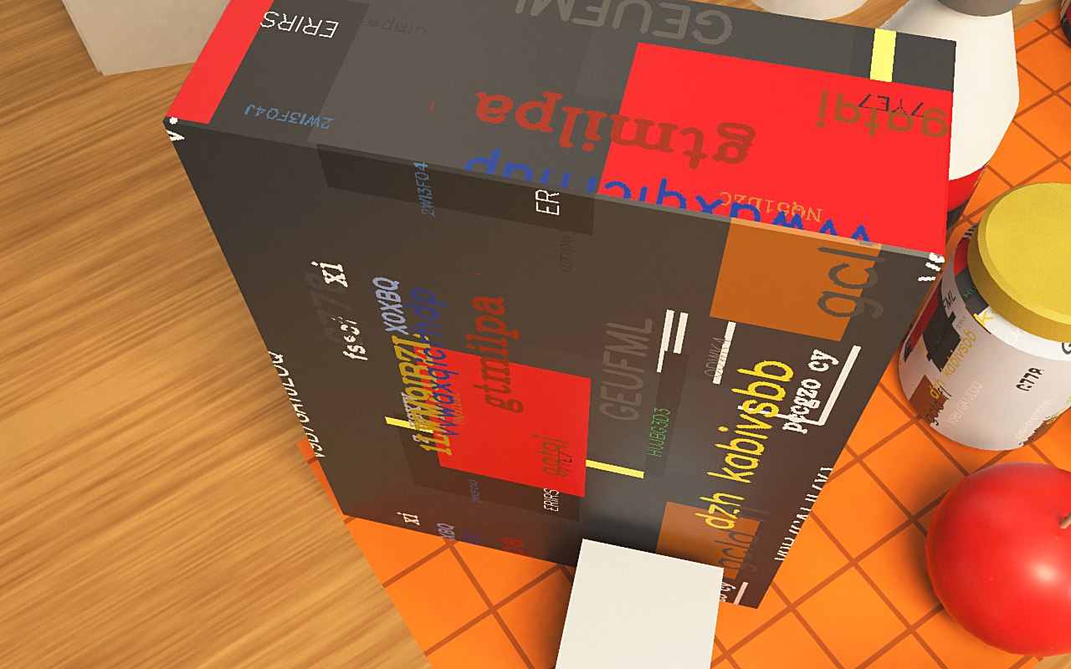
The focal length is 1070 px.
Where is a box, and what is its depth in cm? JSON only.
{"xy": [574, 255], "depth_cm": 23.5}
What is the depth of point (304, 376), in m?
0.322
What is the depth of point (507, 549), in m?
0.411
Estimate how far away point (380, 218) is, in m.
0.241
